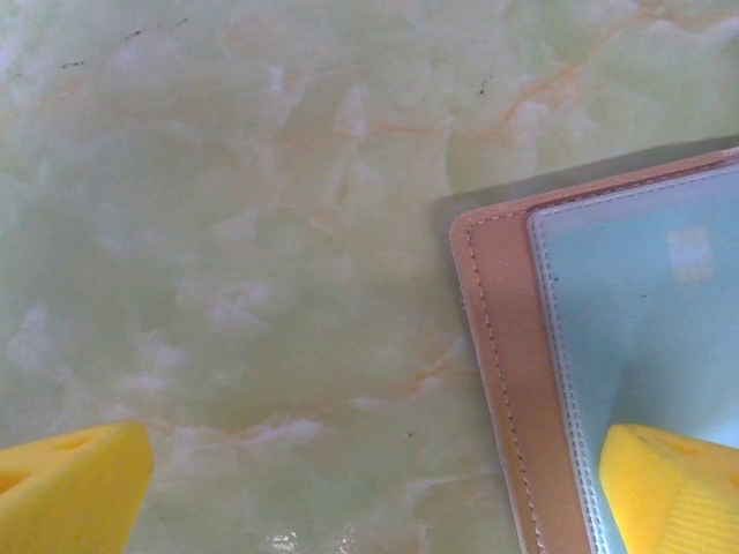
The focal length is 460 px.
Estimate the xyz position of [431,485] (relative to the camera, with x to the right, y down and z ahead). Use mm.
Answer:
(14, 47, 103)

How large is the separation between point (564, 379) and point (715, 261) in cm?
3.9

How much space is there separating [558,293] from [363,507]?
0.065 metres

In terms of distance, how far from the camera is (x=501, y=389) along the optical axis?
102 mm

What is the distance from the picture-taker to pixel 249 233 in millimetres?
105

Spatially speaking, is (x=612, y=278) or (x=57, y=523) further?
(x=612, y=278)

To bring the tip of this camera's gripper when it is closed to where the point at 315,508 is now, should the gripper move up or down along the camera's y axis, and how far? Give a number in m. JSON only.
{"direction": "down", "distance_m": 0.023}

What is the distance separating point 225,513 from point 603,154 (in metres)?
0.120

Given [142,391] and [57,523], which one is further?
[142,391]

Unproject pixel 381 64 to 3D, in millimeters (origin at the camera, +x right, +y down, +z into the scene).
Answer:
(3, -50, 105)

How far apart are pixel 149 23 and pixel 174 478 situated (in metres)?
0.108

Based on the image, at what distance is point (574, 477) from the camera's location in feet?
0.330

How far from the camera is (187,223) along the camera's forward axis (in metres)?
0.106

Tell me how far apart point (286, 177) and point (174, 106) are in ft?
0.105

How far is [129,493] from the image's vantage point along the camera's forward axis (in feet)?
0.287

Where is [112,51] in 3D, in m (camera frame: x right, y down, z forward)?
(-0.062, -0.054, 0.108)

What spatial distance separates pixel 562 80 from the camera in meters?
0.104

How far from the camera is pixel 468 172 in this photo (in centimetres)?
10.4

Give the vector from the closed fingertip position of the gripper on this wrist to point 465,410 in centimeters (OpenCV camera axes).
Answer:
(2.1, 0.1, 0.7)

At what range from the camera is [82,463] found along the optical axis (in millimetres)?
74

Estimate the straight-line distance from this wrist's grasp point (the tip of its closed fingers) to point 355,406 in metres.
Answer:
0.010

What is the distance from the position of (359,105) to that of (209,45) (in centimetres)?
3.9

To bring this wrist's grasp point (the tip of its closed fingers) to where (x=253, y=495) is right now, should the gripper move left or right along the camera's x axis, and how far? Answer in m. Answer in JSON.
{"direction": "left", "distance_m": 0.028}

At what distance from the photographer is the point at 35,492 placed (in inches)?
2.52
